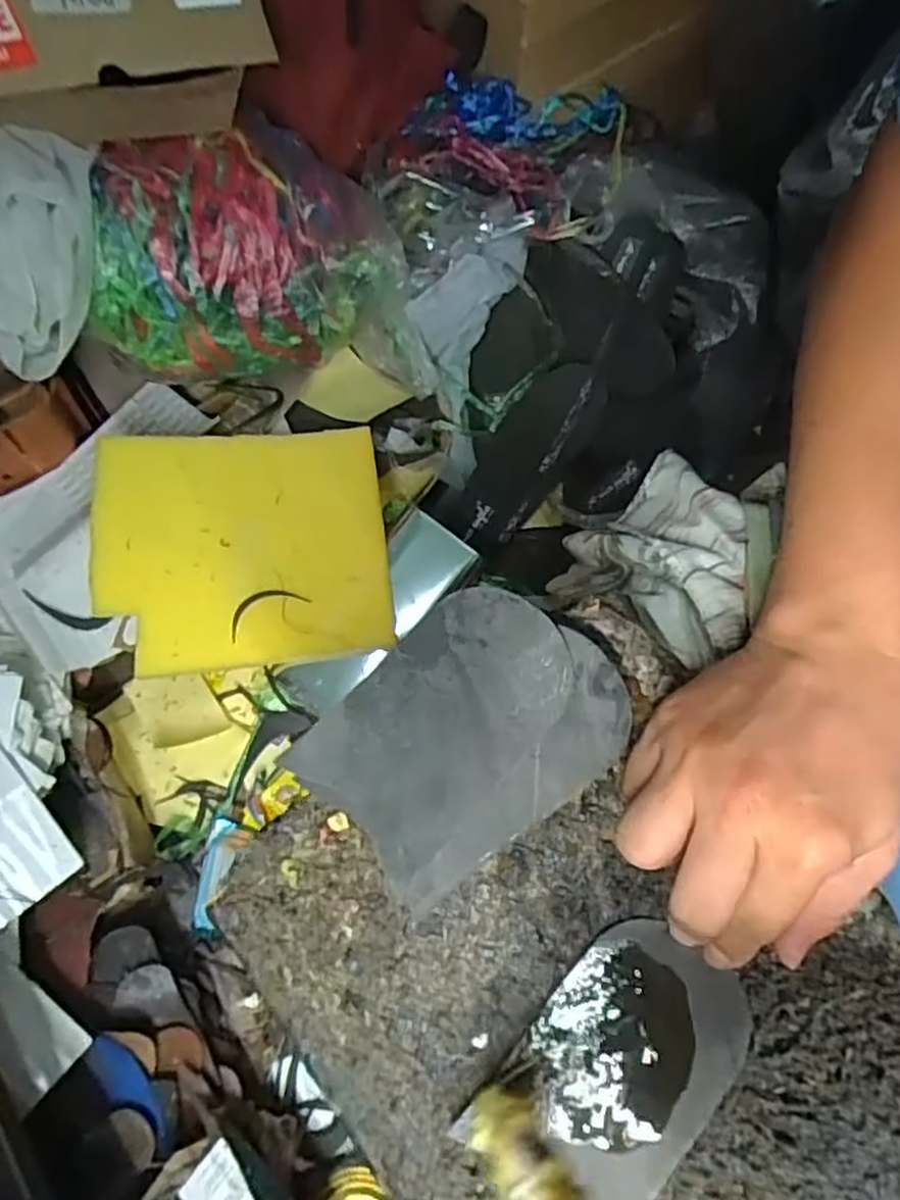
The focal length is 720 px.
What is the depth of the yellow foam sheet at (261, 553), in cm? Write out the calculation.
Endpoints: (89, 551), (387, 551)
Actual size ≈ 29.1 cm
Apparent size = 387 - 89 = 298 px
Distance = focal length * actual size / apparent size = 720 * 29.1 / 298 = 70.3 cm
